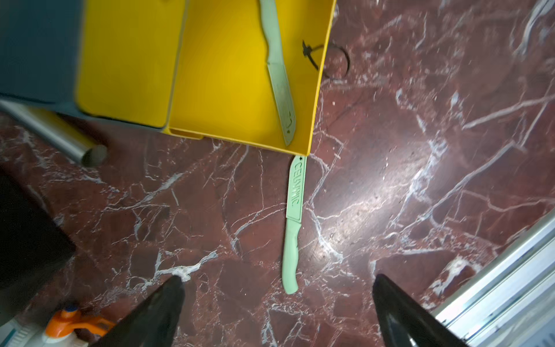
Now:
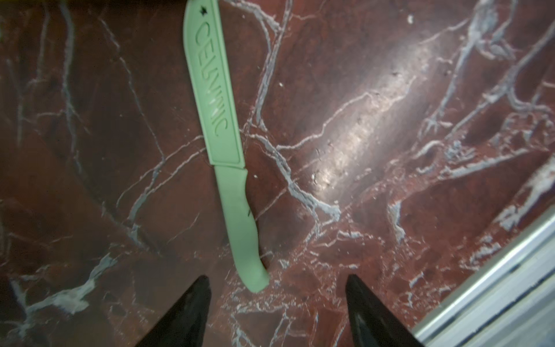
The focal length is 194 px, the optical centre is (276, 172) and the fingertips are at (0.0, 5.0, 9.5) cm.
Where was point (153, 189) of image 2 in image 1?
[252, 222]
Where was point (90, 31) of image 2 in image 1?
[253, 154]
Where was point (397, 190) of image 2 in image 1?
[374, 253]
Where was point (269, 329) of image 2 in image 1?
[287, 328]
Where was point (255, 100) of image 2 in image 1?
[312, 194]
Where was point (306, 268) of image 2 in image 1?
[318, 289]
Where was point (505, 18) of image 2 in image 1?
[425, 186]
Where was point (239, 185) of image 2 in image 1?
[296, 230]
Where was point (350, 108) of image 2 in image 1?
[354, 207]
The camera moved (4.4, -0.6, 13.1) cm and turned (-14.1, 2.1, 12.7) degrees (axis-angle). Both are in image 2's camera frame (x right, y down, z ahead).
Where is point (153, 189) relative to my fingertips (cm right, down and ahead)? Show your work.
In image 1: (252, 222)
Lens distortion: small
Without the rotation = (252, 222) rotated by (14.1, -2.1, -12.7) degrees = (252, 178)
Disparity in x = 252 - 153 = 99 px
Pixels from centre = 252 - 276 = -24 px
Depth = (focal length * move right - pixels from centre * move ahead) / disparity = (194 * 4.4 - (-24) * 13.1) / 99 = (853.6 - (-314.4)) / 99 = 1168 / 99 = 11.8 cm
Right of the camera = (x - centre x) * depth / focal length = (153 - 276) * 11.8 / 194 = -7.5 cm
Down from the camera = (y - centre y) * depth / focal length = (189 - 172) * 11.8 / 194 = 1.0 cm
From the fingertips = (right, down, depth) - fingertips = (-7.5, 1.0, 11.8) - (0.0, 5.0, 9.5) = (-7.5, -4.0, 2.3) cm
Is that point where the fingertips would close? no
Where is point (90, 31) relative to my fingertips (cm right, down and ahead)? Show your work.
In image 1: (253, 154)
Lens distortion: small
Without the rotation = (253, 154) rotated by (14.1, -2.1, -12.7) degrees = (235, 111)
Disparity in x = 235 - 90 = 145 px
Pixels from centre = 235 - 276 = -41 px
Depth = (focal length * move right - pixels from centre * move ahead) / disparity = (194 * 4.4 - (-41) * 13.1) / 145 = (853.6 - (-537.1)) / 145 = 1390.7 / 145 = 9.6 cm
Right of the camera ≈ -9.2 cm
Down from the camera ≈ -6.5 cm
From the fingertips = (right, down, depth) - fingertips = (-9.2, -6.5, 9.6) - (0.0, 5.0, 9.5) = (-9.2, -11.5, 0.1) cm
Is that point where the fingertips would close? no
